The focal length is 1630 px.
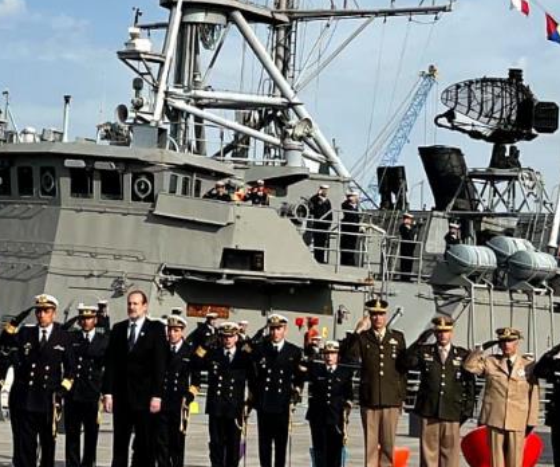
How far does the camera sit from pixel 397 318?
97.1ft

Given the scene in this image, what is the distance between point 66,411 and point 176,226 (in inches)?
454

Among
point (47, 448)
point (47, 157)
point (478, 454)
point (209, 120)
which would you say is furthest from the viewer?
point (209, 120)

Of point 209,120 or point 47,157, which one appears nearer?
point 47,157

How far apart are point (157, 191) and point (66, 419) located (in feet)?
37.2

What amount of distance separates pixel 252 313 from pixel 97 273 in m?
3.14

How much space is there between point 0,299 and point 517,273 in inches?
430

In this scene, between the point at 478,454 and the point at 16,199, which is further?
the point at 16,199

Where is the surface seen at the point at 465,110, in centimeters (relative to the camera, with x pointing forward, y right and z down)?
(3523, 397, -263)

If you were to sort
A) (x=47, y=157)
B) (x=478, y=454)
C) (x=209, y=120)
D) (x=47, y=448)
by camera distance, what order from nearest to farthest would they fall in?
(x=47, y=448) < (x=478, y=454) < (x=47, y=157) < (x=209, y=120)

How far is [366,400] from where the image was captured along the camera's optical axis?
13733 millimetres

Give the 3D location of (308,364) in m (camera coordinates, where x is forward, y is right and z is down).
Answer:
(14.25, 0.25, 1.13)

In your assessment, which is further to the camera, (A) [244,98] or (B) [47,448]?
(A) [244,98]

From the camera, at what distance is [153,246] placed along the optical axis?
988 inches

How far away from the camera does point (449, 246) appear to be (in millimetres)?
31713

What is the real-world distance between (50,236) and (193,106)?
6.70 m

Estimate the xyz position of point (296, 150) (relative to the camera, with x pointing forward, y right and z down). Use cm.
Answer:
(2991, 31, -151)

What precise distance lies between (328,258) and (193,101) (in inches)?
189

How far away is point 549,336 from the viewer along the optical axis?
3173 cm

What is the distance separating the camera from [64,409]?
14173 millimetres

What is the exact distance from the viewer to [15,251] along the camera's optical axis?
81.6ft

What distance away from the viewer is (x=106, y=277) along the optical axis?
24692mm

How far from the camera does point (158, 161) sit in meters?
25.1
